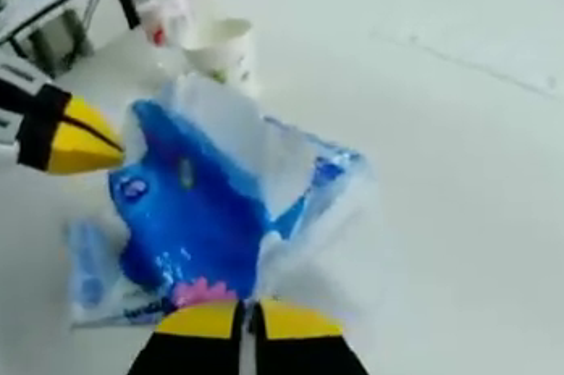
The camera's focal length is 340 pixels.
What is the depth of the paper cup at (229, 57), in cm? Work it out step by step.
Physical size ≈ 6.8 cm
Edge pixels: (186, 57), (254, 57)
Size in the image = 254 - 186 = 68 px
Distance = focal length · physical size / size in the image = 340 · 6.8 / 68 = 34.0 cm
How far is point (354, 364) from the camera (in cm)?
6.5
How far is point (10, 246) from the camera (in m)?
0.29
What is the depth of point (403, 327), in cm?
17.5
